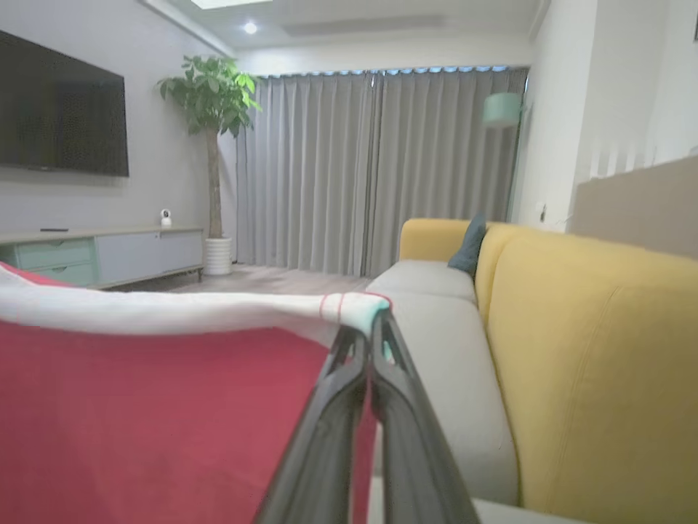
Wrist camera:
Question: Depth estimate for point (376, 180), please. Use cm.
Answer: 387.9 cm.

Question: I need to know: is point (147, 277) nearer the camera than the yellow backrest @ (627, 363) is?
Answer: No.

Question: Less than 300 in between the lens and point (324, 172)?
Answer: Yes.

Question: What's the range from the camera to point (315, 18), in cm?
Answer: 338.0 cm.

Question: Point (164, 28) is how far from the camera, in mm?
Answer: 3144 mm.

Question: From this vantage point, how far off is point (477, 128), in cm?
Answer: 355.0 cm.

